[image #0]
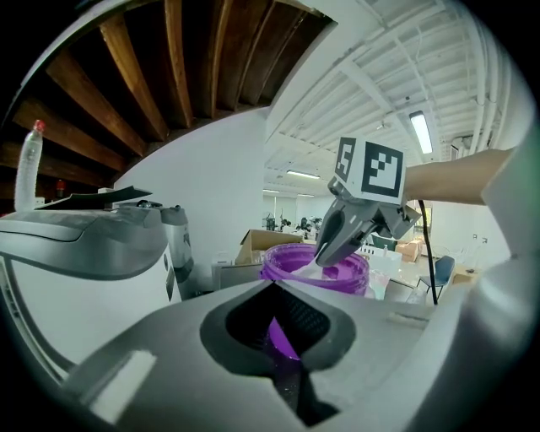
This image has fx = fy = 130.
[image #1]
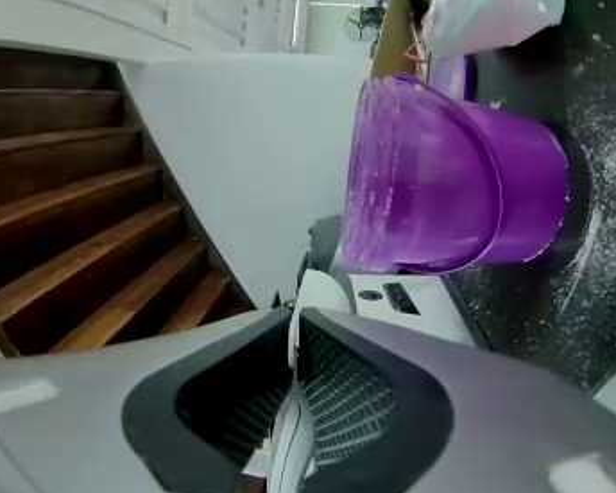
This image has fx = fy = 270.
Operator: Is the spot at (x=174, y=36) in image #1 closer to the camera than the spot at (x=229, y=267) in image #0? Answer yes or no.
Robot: no
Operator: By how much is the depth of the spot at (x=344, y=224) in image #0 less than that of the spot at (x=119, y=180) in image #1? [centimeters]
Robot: 100.4 cm
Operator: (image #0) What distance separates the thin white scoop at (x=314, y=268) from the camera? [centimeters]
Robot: 20.3 cm
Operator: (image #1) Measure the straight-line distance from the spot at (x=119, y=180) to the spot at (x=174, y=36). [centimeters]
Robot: 146.7 cm
